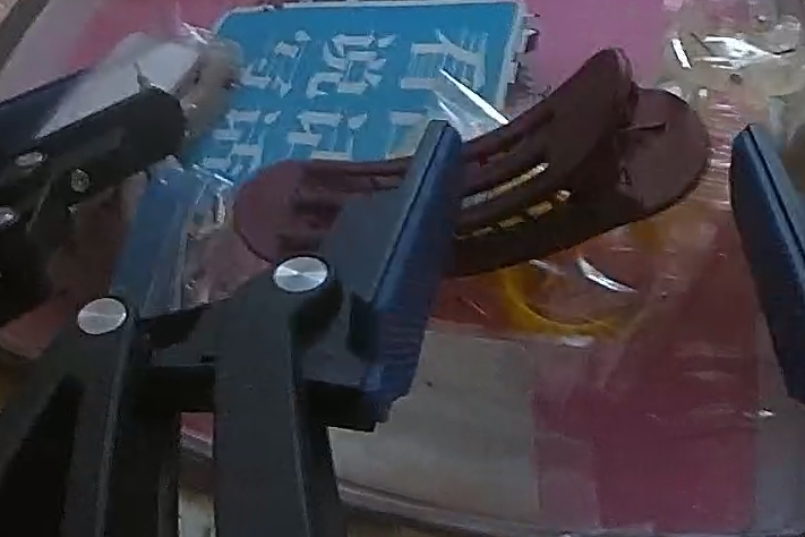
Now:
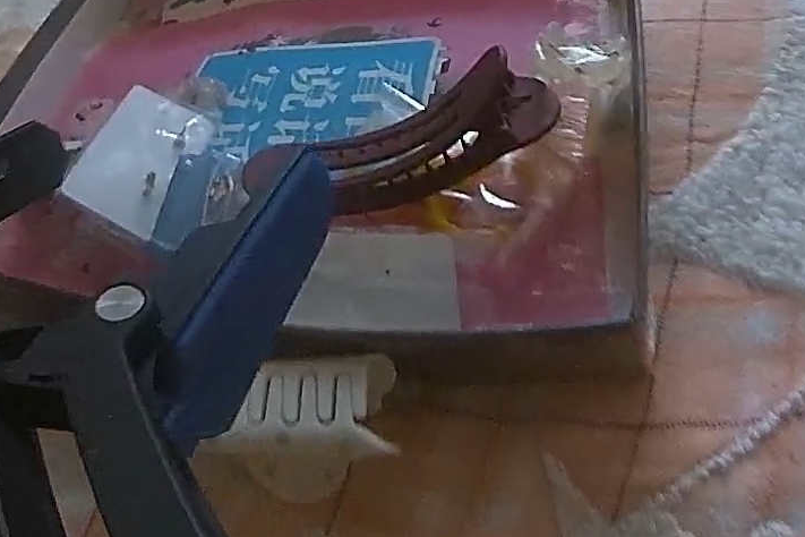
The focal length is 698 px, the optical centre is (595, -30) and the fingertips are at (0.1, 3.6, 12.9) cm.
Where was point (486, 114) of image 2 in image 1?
[598, 162]
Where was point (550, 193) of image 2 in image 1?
[680, 263]
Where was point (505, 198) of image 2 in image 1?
[614, 276]
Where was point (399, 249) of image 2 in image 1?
[454, 356]
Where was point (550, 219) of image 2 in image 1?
[679, 303]
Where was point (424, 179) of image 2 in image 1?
[508, 240]
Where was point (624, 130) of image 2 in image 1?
[804, 167]
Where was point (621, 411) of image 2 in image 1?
out of view
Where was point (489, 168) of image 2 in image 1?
[599, 236]
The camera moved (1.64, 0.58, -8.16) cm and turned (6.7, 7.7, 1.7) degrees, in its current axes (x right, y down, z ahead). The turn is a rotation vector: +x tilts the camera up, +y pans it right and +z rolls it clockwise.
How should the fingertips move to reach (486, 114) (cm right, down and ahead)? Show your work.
In image 1: (598, 162)
Lens distortion: small
With the camera's turn undone = (598, 162) rotated by (-6.7, -7.7, -1.7) degrees = (509, 256)
Disparity in y = 256 − 114 = 142 px
Pixels from centre = 256 − (-30) = 286 px
Depth = (focal length × move down − pixels from centre × move ahead) / disparity = (698 × 0.58 − 286 × (-8.16)) / 142 = (404.84 − (-2333.76)) / 142 = 2738.6 / 142 = 19.3 cm
Right of the camera = (x − centre x) × depth / focal length = (486 − 595) × 19.3 / 698 = -3.0 cm
Down from the camera = (y − centre y) × depth / focal length = (114 − (-30)) × 19.3 / 698 = 4.0 cm
Offset = (right, down, depth) − fingertips = (-3.0, 4.0, 19.3) − (0.1, 3.6, 12.9) = (-3.1, 0.4, 6.4) cm
Would the fingertips close on that exact spot? no
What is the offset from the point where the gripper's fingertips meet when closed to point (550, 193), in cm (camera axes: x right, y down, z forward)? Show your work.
In image 1: (680, 263)
Lens distortion: noticeable, but triangulation still works here
With the camera's turn undone = (680, 263) rotated by (-6.7, -7.7, -1.7) degrees = (598, 360)
Disparity in y = 360 − 193 = 167 px
Pixels from centre = 360 − (-30) = 390 px
Depth = (focal length × move down − pixels from centre × move ahead) / disparity = (698 × 0.58 − 390 × (-8.16)) / 167 = (404.84 − (-3182.4)) / 167 = 3587.24 / 167 = 21.5 cm
Right of the camera ≈ -1.4 cm
Down from the camera ≈ 7.1 cm
Offset = (right, down, depth) − fingertips = (-1.4, 7.1, 21.5) − (0.1, 3.6, 12.9) = (-1.5, 3.5, 8.6) cm
Would the fingertips close on that exact spot? no
